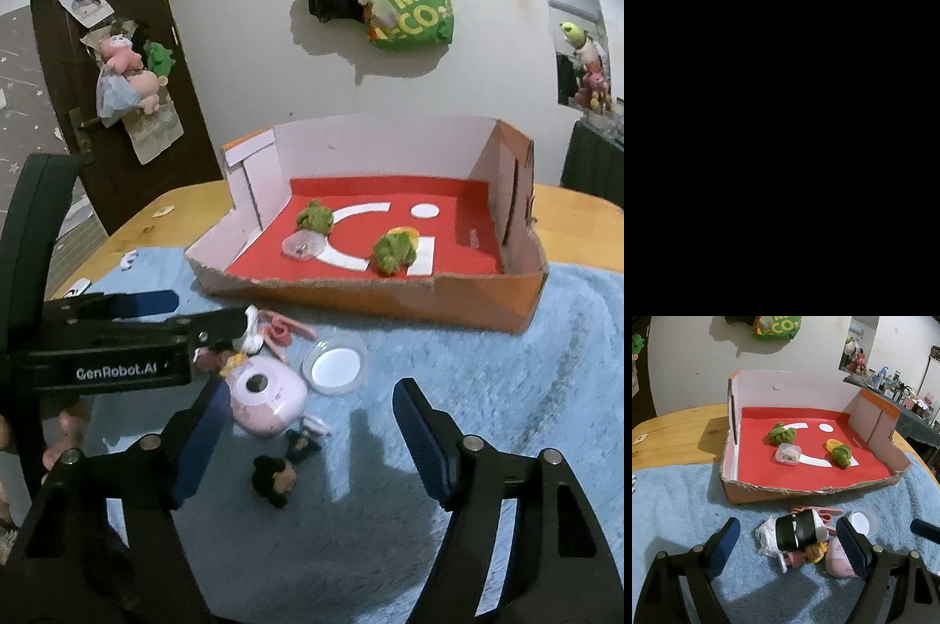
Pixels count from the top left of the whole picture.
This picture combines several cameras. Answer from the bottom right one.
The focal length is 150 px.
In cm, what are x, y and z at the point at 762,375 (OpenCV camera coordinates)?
(-4.5, -18.3, 23.4)

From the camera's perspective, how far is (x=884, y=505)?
0.181 meters

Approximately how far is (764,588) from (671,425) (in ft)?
1.313

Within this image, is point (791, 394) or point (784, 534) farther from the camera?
point (791, 394)

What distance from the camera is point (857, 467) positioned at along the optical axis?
0.726 ft

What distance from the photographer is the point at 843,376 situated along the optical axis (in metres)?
1.098

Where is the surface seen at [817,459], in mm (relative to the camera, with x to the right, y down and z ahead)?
(50, -18, 225)

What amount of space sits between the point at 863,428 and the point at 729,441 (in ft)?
0.939

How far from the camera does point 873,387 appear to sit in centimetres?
88.0

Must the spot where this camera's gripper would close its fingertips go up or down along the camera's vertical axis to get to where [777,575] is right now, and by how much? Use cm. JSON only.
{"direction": "down", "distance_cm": 5.5}

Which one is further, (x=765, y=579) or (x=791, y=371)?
(x=791, y=371)

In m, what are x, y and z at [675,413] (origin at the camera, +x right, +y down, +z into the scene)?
(-0.334, -0.178, 0.325)

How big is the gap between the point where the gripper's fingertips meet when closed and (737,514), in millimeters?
60

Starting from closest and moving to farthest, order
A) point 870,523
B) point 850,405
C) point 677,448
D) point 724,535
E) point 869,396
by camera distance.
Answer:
point 724,535 < point 870,523 < point 677,448 < point 869,396 < point 850,405

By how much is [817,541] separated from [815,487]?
0.241 feet

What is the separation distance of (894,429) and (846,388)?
0.143 metres

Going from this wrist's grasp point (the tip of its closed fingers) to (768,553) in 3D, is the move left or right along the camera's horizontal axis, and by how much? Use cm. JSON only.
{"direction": "left", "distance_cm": 1.8}

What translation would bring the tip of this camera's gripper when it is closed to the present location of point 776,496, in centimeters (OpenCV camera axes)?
(-1.1, -1.9, 0.8)

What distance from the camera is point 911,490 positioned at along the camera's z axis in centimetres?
21.0

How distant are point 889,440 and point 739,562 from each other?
0.307 m

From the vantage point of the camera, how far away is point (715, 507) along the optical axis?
0.496 feet

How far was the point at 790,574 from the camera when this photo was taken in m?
0.113

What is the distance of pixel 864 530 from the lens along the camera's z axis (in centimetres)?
14.9

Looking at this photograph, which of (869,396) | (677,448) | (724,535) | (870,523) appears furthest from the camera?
(869,396)

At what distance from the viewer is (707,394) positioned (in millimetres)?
1018

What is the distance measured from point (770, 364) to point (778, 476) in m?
1.173

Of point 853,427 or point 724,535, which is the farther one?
point 853,427
